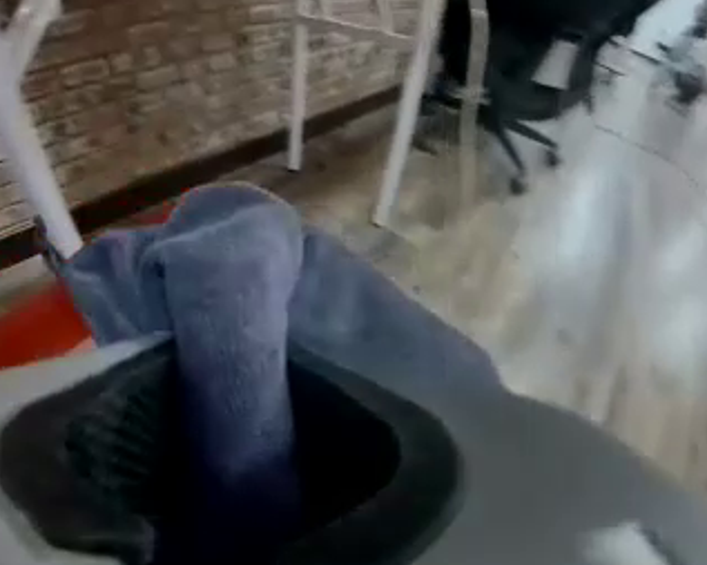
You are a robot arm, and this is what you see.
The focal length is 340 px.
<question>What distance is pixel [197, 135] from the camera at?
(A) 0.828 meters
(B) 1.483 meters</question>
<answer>A</answer>
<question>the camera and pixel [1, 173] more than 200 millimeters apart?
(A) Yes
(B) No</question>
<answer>A</answer>
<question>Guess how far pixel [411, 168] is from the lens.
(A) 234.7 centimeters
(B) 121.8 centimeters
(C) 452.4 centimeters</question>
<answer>B</answer>
